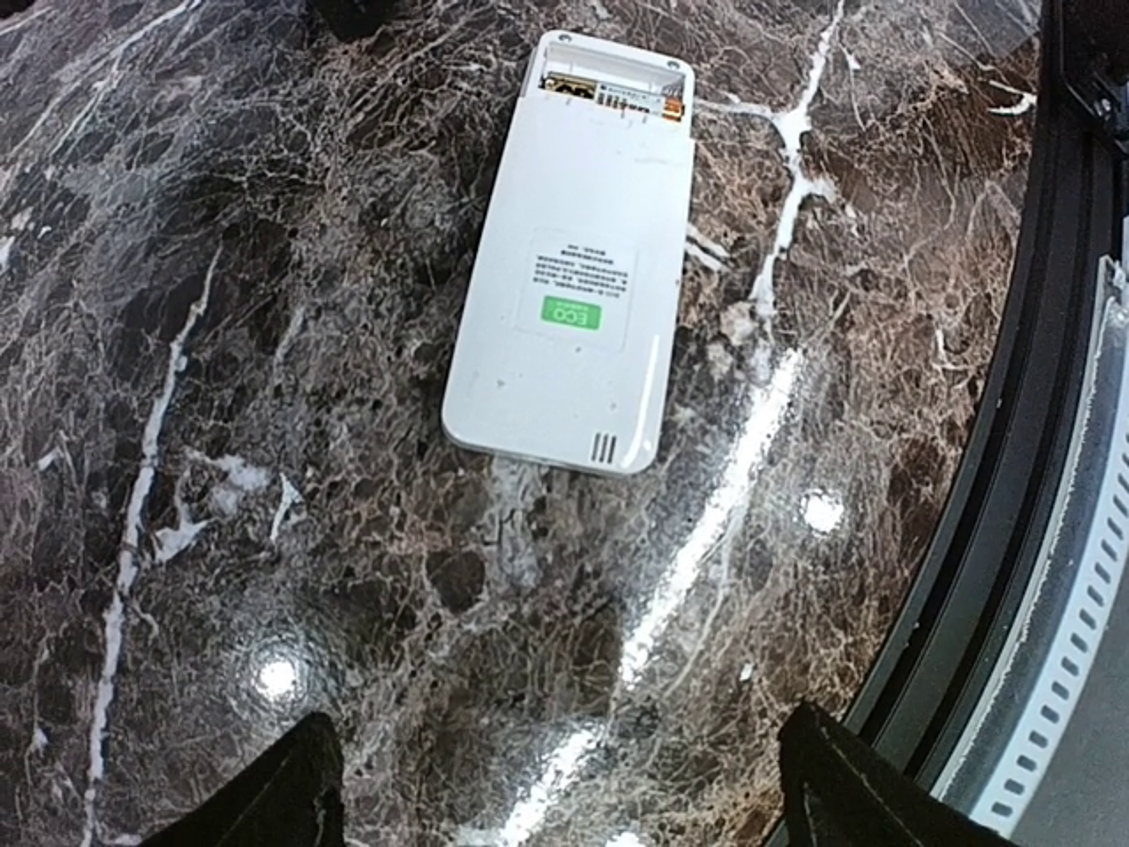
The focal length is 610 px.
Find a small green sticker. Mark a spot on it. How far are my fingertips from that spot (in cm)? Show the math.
Where the fingertips would meet: pixel (563, 746), depth ≈ 9.2 cm
Small green sticker: pixel (567, 313), depth ≈ 15.0 cm
Ahead = object depth − fingertip depth = 15.0 − 9.2 = 5.8 cm
Right of the fingertips ≈ 0.2 cm
Down from the fingertips ≈ -8.2 cm
Total distance = √(ahead² + right² + down²) = √(5.8² + 0.2² + (-8.2)²) = 10.0 cm
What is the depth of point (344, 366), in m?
0.16
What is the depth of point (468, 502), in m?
0.16
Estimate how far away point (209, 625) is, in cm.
14.6
